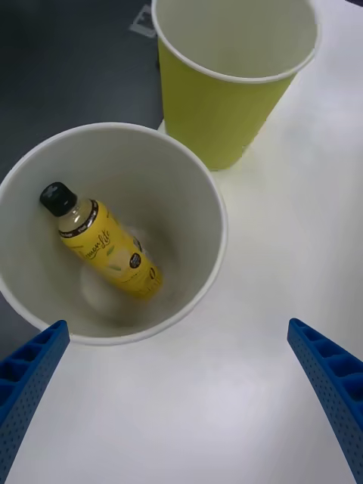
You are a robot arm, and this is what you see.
From where this photo was taken, how far away is the bottle located at <103, 249>, in cm?
Answer:
About 32.7 cm.
Judging by the image, how wide do you think the bottle located at <103, 249> is, in cm?
Answer:
About 5.7 cm.
